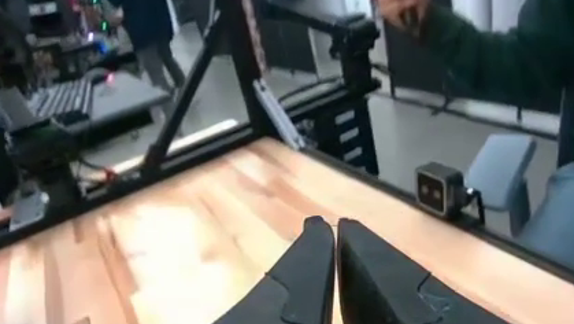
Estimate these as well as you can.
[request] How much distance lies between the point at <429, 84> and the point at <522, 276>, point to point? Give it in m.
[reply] 3.117 m.
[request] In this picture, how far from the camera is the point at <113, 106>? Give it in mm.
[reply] 1099 mm.
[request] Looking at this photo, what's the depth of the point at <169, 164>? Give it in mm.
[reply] 778 mm.
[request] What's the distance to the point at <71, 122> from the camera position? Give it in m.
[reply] 1.011 m.
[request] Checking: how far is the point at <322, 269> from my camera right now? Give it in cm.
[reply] 7.6 cm.
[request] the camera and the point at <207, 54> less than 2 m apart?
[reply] Yes.
